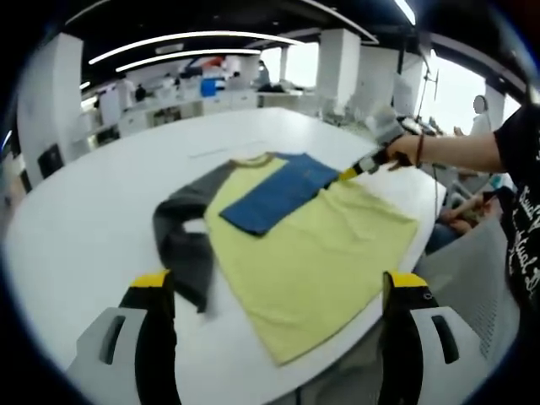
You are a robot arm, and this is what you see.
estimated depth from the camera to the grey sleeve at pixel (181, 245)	21.9 centimeters
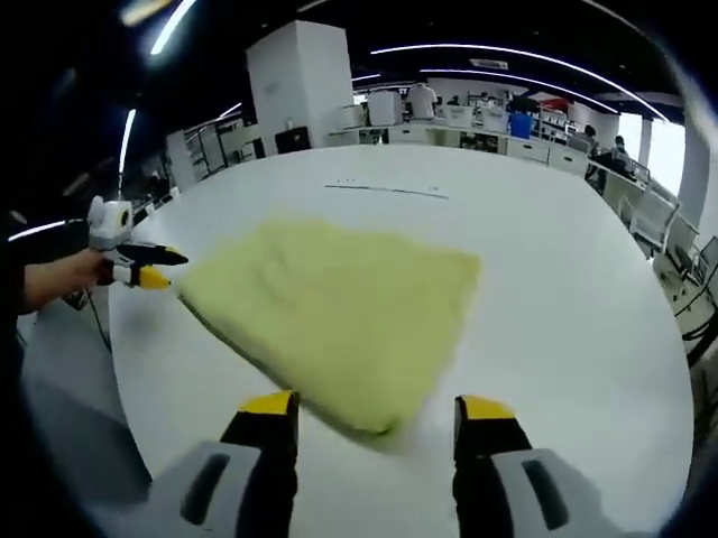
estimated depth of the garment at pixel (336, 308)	21.2 centimeters
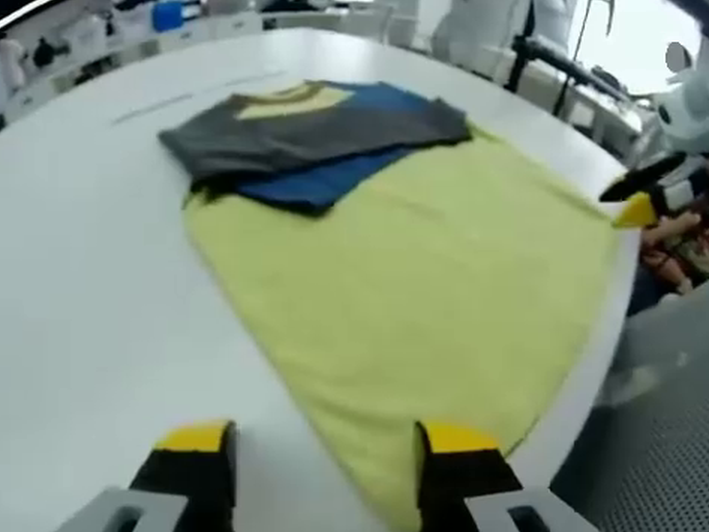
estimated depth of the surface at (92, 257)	16.3 centimeters
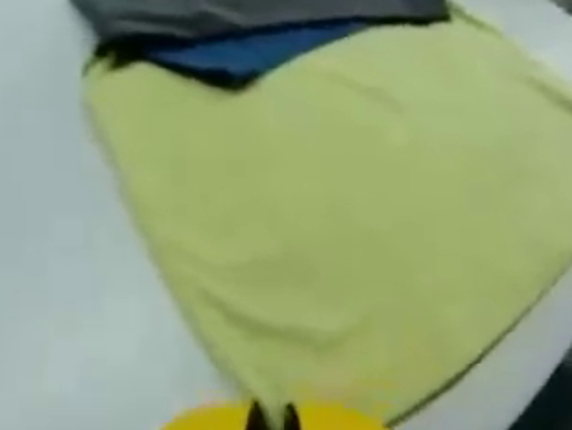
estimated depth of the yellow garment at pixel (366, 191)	17.3 centimeters
